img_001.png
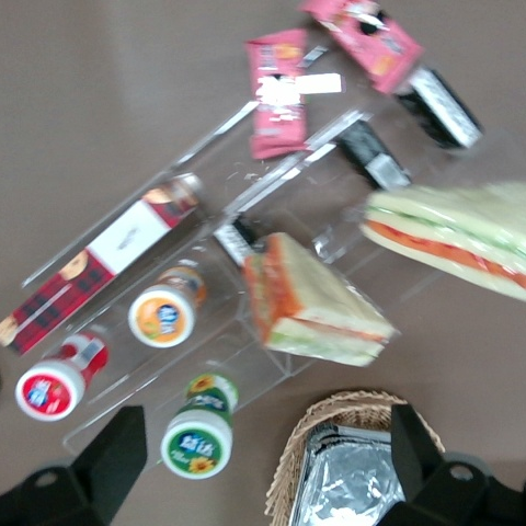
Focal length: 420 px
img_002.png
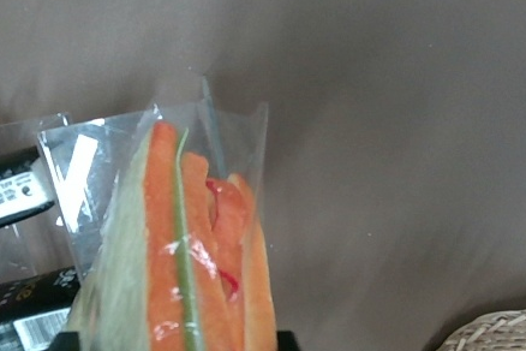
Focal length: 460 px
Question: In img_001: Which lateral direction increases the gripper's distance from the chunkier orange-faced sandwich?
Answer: left

